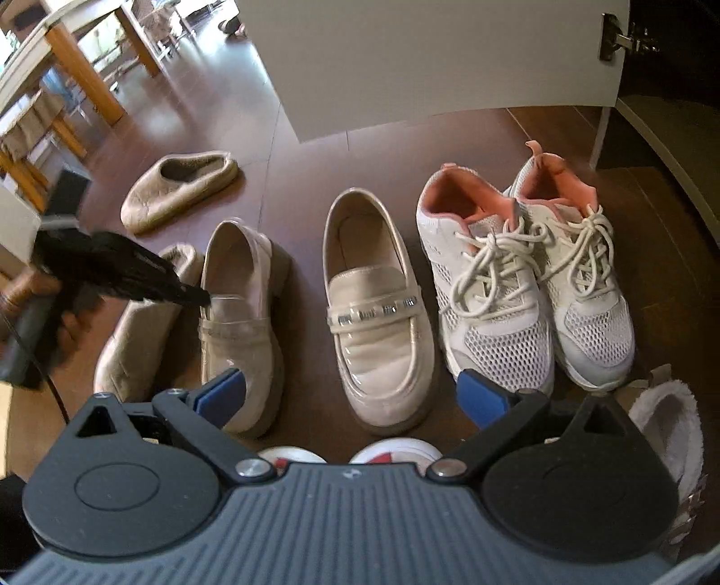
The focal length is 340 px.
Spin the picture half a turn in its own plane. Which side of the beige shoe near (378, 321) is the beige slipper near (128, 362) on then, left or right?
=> right
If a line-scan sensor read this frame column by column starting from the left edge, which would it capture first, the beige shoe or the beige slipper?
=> the beige slipper
